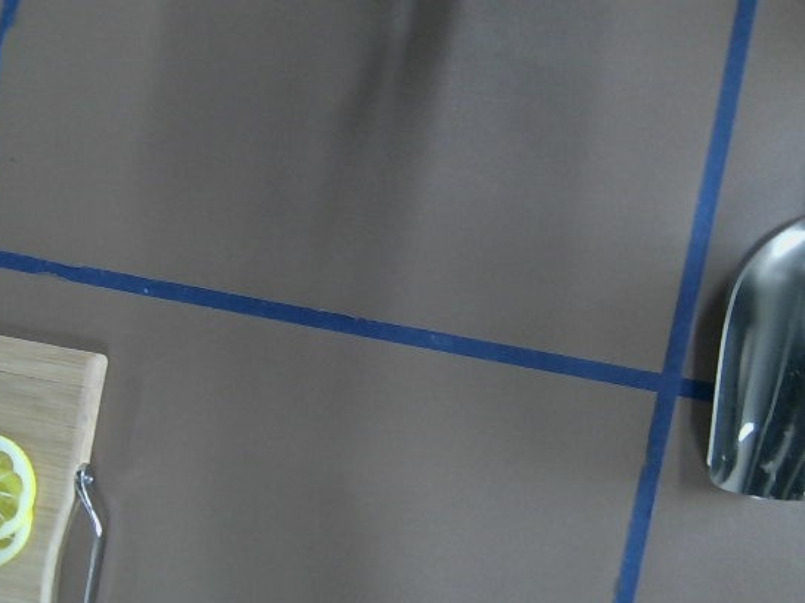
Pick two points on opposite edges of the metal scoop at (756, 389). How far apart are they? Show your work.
True size ≈ 12.4 cm
Edge pixels: (756, 251), (756, 495)
Size in the image = 495 - 251 = 244 px
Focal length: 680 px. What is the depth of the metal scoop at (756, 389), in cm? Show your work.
Distance from the camera = focal length * true size / size in the image = 680 * 12.4 / 244 = 34.6 cm
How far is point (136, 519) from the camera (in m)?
0.384
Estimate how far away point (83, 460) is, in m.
0.377
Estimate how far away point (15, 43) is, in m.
0.392
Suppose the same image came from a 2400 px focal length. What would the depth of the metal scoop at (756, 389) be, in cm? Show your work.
Distance from the camera = focal length * true size / size in the image = 2400 * 12.4 / 244 = 122.0 cm
